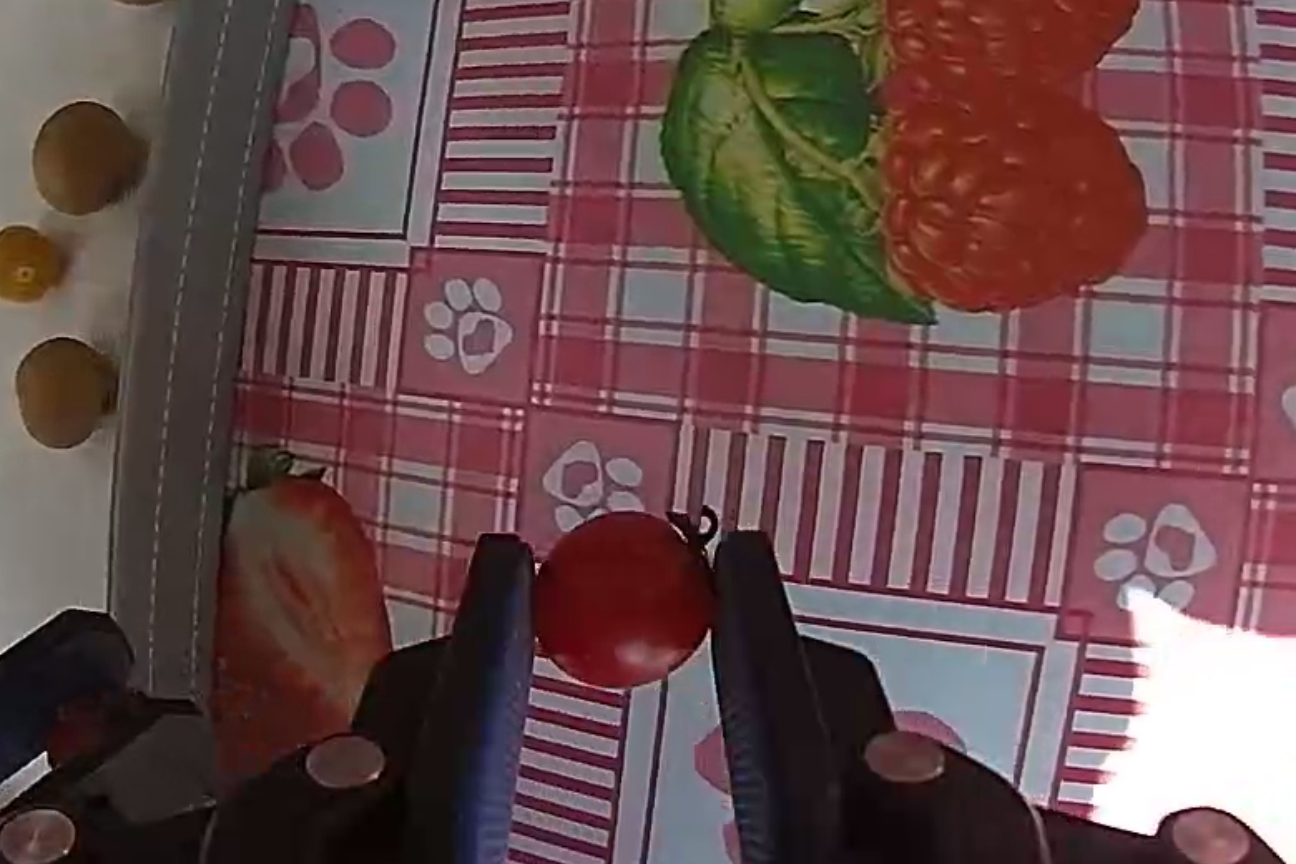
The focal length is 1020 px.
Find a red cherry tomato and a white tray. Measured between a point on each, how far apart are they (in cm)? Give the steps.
Red cherry tomato: at (627, 589), depth ≈ 11.4 cm
White tray: at (19, 529), depth ≈ 23.7 cm
Gap in the image plane ≈ 16.4 cm
Depth gap = 23.7 - 11.4 = 12.3 cm
Straight-line distance = √(gap in the image plane² + depth gap²) = √(16.4² + 12.3²) = 20.5 cm
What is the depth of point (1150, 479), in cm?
14.6
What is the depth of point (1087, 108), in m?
0.15
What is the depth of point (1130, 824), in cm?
14.0
